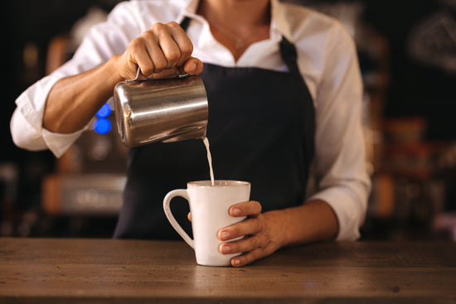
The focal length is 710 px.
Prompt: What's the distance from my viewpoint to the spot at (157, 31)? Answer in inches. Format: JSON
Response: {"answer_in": 37.3}

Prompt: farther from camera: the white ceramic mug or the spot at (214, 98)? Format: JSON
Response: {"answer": "spot at (214, 98)"}

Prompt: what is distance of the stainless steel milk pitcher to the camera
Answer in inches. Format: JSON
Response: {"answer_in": 36.3}

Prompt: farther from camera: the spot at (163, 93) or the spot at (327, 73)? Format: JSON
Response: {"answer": "spot at (327, 73)"}

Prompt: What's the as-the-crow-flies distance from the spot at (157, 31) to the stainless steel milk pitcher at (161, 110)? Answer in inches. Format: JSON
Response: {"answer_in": 4.3}

